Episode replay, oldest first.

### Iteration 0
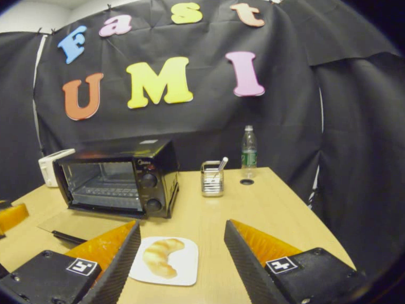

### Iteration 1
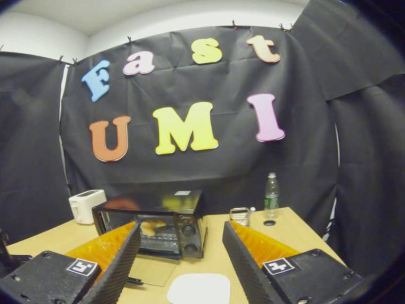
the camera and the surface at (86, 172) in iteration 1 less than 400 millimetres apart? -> No
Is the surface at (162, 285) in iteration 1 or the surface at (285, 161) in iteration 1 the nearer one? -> The surface at (162, 285) in iteration 1
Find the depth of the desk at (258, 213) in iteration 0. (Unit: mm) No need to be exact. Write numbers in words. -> Four hundred fourteen millimetres
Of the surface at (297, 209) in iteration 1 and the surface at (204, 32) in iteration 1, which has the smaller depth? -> The surface at (297, 209) in iteration 1
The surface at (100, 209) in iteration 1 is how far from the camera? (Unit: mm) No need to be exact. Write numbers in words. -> Four hundred forty-five millimetres
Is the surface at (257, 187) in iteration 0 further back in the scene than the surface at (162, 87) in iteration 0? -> No
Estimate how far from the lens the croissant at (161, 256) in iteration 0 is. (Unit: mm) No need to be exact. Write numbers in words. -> Two hundred fifty-five millimetres
